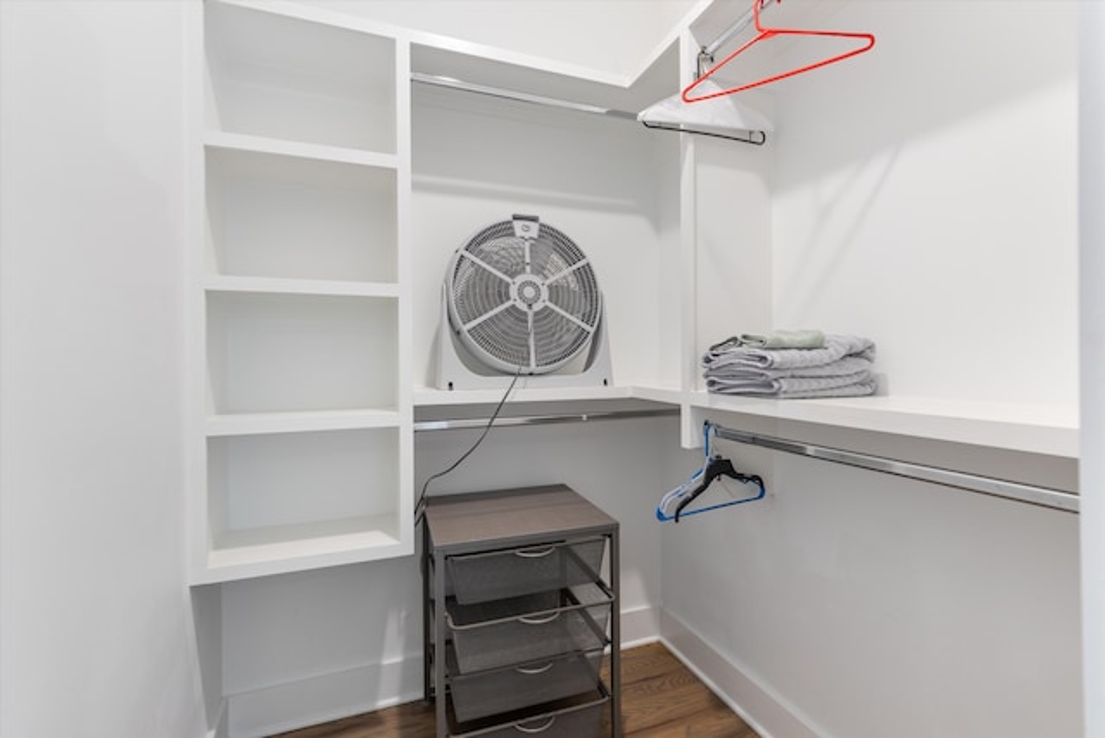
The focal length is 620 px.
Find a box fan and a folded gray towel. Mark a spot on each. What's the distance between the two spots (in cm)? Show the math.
Box fan: at (522, 311), depth ≈ 188.4 cm
Folded gray towel: at (791, 355), depth ≈ 140.5 cm
Difference across the image ≈ 64.8 cm
Depth difference = 188.4 - 140.5 = 47.9 cm
Total distance = √(difference across the image² + depth difference²) = √(64.8² + 47.9²) = 80.6 cm
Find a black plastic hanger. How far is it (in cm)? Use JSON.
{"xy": [708, 479], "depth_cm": 177.8}
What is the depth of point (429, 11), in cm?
200.0
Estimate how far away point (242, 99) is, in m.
1.810
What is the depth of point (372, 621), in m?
1.997
